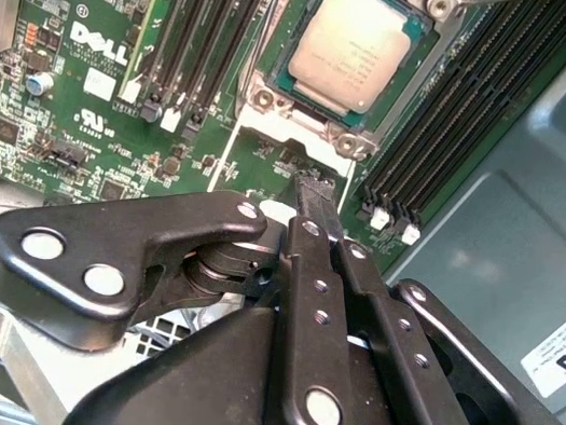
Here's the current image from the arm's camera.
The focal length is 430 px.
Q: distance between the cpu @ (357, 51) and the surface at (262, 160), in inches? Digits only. 2.8
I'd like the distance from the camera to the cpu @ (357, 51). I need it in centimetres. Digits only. 18.7
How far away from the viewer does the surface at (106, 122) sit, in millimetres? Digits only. 212
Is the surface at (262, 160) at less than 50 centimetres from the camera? Yes.
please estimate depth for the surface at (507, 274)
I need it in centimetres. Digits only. 17.9
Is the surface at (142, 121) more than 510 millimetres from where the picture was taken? No.
